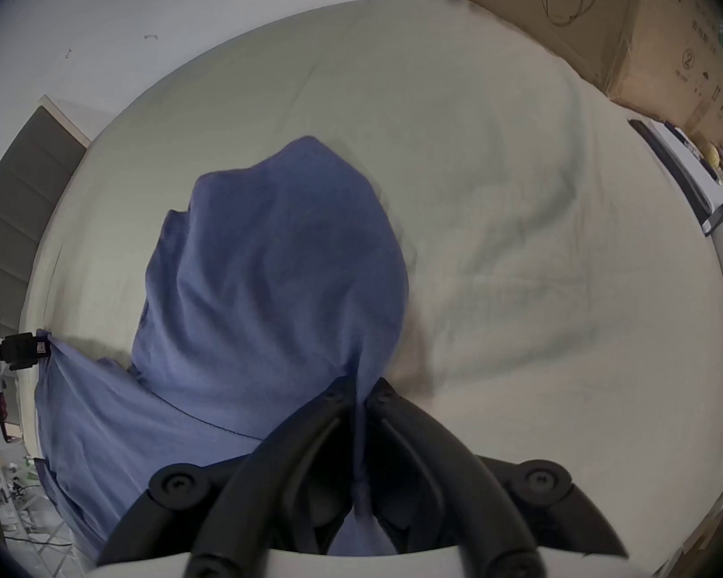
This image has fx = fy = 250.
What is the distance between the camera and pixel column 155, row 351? 5.6 in or so.
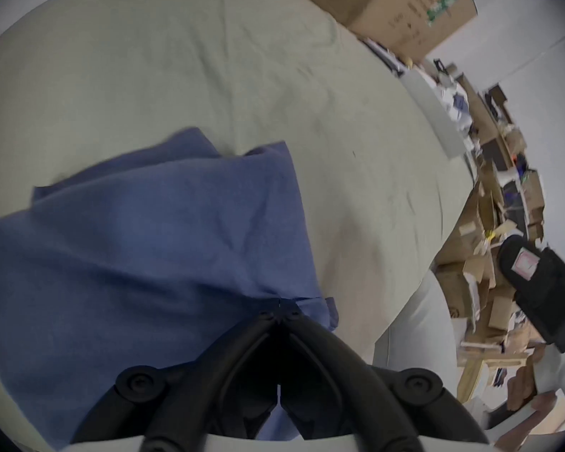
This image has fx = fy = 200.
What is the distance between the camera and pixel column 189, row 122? 5.3 in or so.
